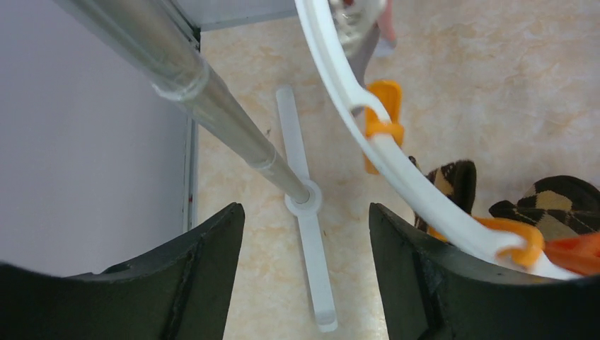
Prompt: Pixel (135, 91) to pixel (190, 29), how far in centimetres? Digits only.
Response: 20.3

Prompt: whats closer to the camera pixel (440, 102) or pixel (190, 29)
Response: pixel (440, 102)

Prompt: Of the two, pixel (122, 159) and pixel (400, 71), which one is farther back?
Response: pixel (400, 71)

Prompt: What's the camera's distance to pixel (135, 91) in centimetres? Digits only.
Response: 45.9

